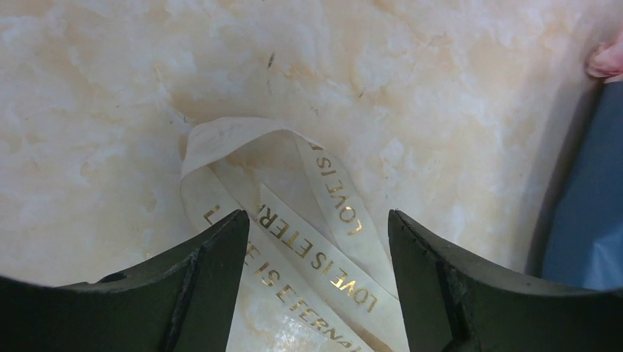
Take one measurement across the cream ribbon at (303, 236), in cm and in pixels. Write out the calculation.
Real size ≈ 7.7 cm
Opposite edges: (251, 284), (355, 189)
Size in the image = √((355 − 251)² + (284 − 189)²) = 141 px
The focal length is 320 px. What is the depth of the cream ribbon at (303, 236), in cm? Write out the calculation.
Depth = focal length × real size / size in the image = 320 × 7.7 / 141 = 17.5 cm
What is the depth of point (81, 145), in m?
0.14
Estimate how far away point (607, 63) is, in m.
0.24
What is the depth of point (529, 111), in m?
0.23
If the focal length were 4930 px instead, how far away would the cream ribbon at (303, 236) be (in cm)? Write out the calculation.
Depth = focal length × real size / size in the image = 4930 × 7.7 / 141 = 269.2 cm
